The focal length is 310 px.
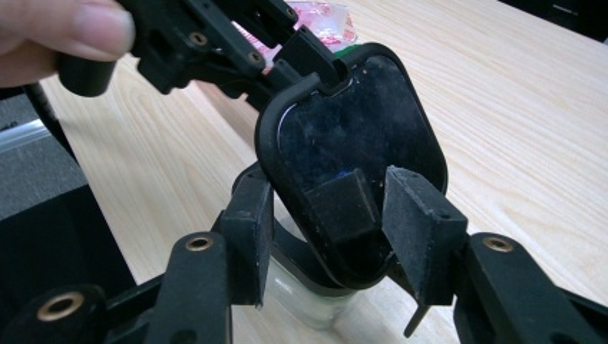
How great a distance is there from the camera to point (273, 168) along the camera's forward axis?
0.09 m

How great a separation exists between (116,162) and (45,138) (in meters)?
1.11

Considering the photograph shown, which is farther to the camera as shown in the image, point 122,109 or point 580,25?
point 580,25

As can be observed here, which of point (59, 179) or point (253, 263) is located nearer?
point (253, 263)

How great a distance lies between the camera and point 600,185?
0.26m

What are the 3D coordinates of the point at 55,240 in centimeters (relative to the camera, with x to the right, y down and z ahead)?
(-22.7, 6.3, 28.3)

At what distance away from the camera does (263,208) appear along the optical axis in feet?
0.26

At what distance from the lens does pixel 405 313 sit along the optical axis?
191 mm

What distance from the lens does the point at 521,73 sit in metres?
0.36

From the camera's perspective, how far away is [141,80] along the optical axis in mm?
317

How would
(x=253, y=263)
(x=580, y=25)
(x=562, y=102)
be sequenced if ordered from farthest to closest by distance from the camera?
1. (x=580, y=25)
2. (x=562, y=102)
3. (x=253, y=263)

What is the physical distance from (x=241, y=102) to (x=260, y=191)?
235mm

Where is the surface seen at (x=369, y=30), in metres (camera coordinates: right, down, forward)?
(0.085, -0.182, 0.401)

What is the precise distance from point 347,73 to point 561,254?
0.21 m

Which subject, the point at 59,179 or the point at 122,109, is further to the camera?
the point at 59,179

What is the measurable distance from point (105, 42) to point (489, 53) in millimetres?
422

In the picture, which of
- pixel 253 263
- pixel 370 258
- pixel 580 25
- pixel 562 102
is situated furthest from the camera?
pixel 580 25

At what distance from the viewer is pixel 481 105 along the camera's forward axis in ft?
1.05

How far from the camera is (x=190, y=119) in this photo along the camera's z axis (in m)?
0.29

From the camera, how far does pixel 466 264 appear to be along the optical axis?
6.7cm

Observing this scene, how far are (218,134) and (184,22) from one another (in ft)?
0.56

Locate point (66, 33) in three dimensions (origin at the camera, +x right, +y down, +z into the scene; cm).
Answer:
(-7.7, -4.5, 10.1)

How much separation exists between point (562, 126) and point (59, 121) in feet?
1.56
